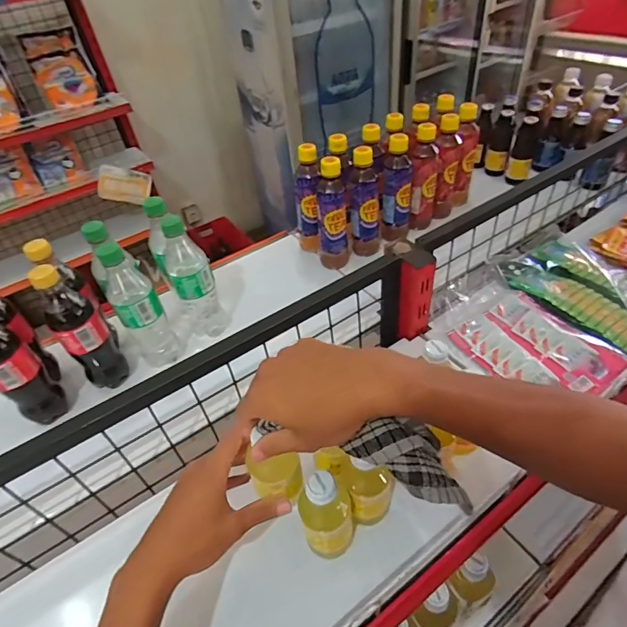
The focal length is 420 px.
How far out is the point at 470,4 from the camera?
1882 millimetres

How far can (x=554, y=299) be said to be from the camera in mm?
658

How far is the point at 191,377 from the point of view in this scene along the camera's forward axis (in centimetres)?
48.4

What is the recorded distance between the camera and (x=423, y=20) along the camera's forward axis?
1.790 meters

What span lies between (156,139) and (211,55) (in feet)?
1.813

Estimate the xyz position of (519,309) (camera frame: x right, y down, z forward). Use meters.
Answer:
(0.323, -0.006, 0.661)

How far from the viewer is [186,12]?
2.011 meters

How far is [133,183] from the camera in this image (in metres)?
1.847

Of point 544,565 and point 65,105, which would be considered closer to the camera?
point 544,565

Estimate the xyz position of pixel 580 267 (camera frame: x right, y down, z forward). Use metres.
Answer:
(0.441, -0.076, 0.694)

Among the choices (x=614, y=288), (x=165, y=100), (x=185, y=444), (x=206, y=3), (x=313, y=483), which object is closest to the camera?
(x=313, y=483)

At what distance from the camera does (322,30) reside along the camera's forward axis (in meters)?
1.550

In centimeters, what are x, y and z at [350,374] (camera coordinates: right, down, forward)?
(2.5, 4.2, 29.1)

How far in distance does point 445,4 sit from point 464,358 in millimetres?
1876

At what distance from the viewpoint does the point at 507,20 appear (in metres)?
2.150

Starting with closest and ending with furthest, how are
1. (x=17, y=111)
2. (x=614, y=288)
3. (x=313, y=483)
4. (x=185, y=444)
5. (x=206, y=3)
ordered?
(x=313, y=483) → (x=185, y=444) → (x=614, y=288) → (x=17, y=111) → (x=206, y=3)

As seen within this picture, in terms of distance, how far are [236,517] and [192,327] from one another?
15.36 inches

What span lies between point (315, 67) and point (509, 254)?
1.245 metres

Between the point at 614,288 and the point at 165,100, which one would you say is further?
the point at 165,100

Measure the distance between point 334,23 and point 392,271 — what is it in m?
1.399

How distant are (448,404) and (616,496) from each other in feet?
0.437

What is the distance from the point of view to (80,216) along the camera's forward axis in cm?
202.5

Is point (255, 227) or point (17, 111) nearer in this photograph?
point (17, 111)
